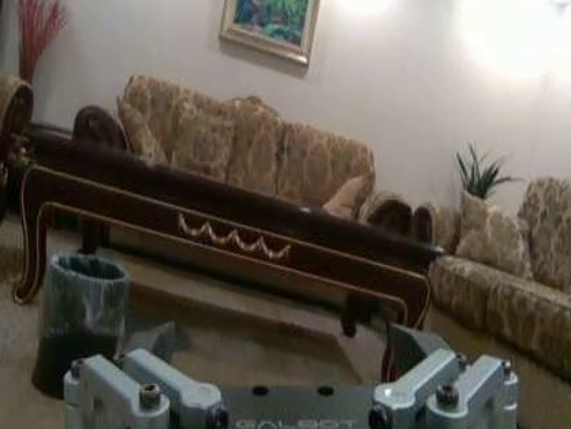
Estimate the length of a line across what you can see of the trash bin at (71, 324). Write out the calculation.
True size ≈ 23.3 cm
Endpoints: (38, 320), (125, 331)
Size in the image = √((125 − 38)² + (331 − 320)²) = 88 px
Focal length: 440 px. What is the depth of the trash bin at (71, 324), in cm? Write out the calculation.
Distance from the camera = focal length × true size ÷ size in the image = 440 × 23.3 ÷ 88 = 116.5 cm
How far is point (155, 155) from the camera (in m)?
2.964
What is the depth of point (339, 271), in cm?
176.6
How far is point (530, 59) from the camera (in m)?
3.881
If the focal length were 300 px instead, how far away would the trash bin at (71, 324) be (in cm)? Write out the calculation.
Distance from the camera = focal length × true size ÷ size in the image = 300 × 23.3 ÷ 88 = 79.4 cm
